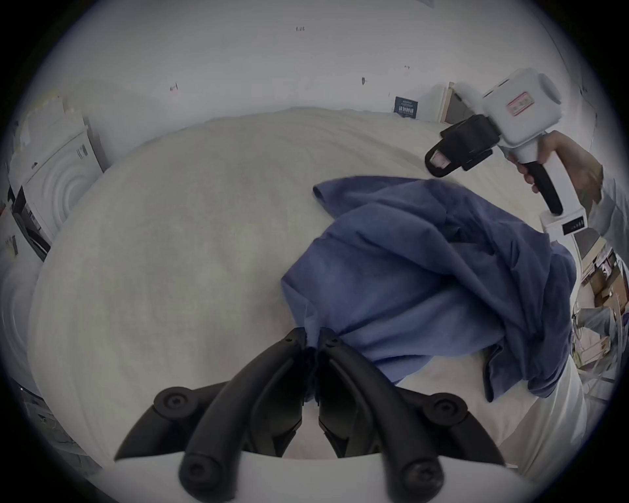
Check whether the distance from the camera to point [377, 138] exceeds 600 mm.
No
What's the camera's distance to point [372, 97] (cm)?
That's 76.4 cm.
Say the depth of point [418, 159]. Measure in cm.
32.5 cm from the camera.
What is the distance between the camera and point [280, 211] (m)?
About 0.205 m.
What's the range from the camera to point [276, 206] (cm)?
That's 21.0 cm.
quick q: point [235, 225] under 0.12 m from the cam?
No
